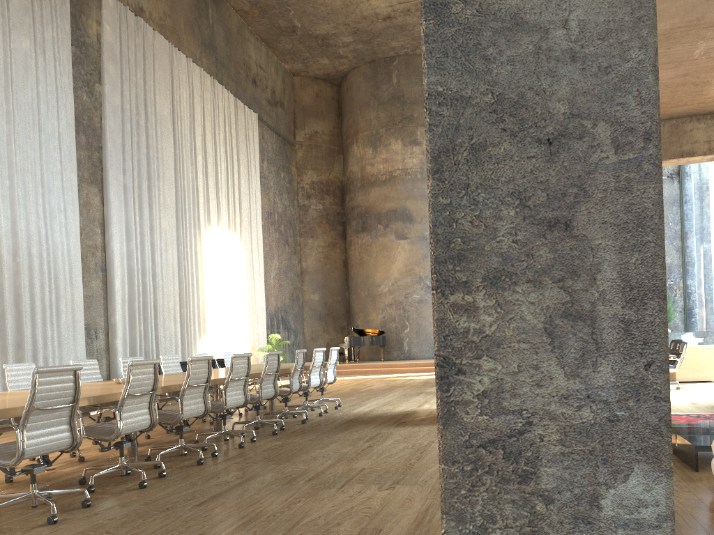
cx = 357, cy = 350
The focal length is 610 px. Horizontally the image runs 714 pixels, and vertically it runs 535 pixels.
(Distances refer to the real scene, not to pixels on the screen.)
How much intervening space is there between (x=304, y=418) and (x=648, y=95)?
24.5 ft

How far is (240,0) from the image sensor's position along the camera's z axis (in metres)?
18.5

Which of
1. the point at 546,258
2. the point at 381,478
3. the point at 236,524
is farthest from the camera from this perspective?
the point at 381,478

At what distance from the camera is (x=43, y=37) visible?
11040 mm

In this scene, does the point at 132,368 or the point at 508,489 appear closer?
the point at 508,489

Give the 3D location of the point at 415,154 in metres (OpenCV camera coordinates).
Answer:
(2.14, -7.20, 22.56)

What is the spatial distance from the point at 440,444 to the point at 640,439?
0.39 m

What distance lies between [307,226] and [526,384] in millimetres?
23440

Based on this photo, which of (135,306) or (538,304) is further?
(135,306)

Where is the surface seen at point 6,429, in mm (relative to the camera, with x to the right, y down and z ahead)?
(-3041, 688, 5318)

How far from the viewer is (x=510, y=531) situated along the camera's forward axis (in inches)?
49.0

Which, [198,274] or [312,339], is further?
[312,339]

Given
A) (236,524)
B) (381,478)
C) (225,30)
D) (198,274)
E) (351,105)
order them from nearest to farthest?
(236,524)
(381,478)
(198,274)
(225,30)
(351,105)

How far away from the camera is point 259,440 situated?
23.3 feet

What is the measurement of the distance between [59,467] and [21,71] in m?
8.00

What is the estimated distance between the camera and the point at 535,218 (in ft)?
3.99

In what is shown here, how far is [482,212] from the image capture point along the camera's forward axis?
4.08 ft

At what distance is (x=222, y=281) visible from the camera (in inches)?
679

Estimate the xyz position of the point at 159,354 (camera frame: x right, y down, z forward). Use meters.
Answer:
(-4.55, 0.11, 14.09)

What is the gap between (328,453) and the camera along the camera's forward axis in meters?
6.09

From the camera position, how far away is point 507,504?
4.08ft

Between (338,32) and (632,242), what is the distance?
22.2m

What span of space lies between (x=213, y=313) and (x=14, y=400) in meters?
12.2
